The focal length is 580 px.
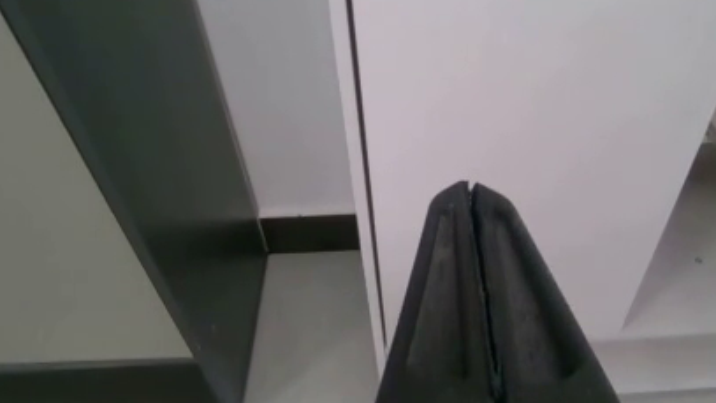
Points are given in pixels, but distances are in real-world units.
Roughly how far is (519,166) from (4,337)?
0.487m

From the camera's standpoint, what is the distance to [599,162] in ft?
1.291

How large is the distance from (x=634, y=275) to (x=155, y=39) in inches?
18.17

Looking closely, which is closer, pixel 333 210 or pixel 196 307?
pixel 196 307

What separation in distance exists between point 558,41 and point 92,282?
1.334 feet

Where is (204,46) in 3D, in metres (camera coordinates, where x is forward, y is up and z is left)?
(0.628, 0.163, 0.161)

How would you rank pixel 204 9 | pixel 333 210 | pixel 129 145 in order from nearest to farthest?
pixel 129 145 → pixel 204 9 → pixel 333 210

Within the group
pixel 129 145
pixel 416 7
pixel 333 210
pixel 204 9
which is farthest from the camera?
pixel 333 210

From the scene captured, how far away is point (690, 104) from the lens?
35.8cm

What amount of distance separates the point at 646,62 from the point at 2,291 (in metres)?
0.527

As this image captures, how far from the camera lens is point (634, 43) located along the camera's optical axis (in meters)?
0.330

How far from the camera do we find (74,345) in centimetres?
55.6

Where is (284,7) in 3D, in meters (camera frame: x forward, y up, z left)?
(0.609, 0.200, 0.077)

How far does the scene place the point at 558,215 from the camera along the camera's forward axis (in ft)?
1.413

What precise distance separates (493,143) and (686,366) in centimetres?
46.2

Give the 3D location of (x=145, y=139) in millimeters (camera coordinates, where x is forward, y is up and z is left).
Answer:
(477, 49, 170)

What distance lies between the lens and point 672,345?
2.132 feet

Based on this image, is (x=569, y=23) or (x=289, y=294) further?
(x=289, y=294)

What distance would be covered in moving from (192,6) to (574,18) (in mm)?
408

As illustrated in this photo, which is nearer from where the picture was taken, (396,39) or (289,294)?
(396,39)

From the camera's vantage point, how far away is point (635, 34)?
327 millimetres

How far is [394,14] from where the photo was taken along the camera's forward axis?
324 mm

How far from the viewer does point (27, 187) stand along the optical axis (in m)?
0.420
